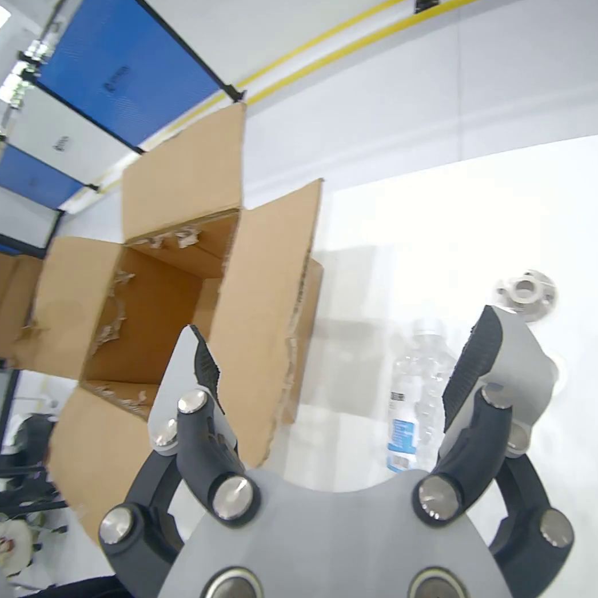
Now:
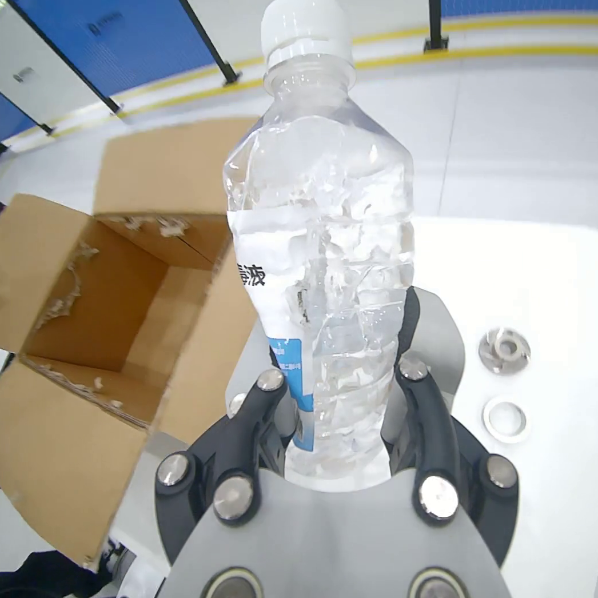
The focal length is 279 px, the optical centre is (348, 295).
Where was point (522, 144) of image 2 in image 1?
[542, 77]
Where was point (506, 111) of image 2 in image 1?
[517, 47]
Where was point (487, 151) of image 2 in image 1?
[504, 95]
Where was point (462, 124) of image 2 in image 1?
[471, 75]
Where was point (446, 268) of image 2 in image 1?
[449, 222]
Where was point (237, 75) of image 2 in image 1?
[242, 94]
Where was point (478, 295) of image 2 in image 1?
[488, 243]
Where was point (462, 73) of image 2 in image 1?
[460, 22]
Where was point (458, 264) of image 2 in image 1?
[462, 215]
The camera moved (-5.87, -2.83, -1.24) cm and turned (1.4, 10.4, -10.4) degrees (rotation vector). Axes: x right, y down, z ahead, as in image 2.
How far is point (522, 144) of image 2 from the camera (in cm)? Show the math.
In image 1: (542, 77)
Lens distortion: too large to triangulate
Depth ≈ 113.1 cm
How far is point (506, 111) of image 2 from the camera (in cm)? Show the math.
In image 1: (517, 47)
Lens distortion: too large to triangulate
Depth ≈ 122.5 cm
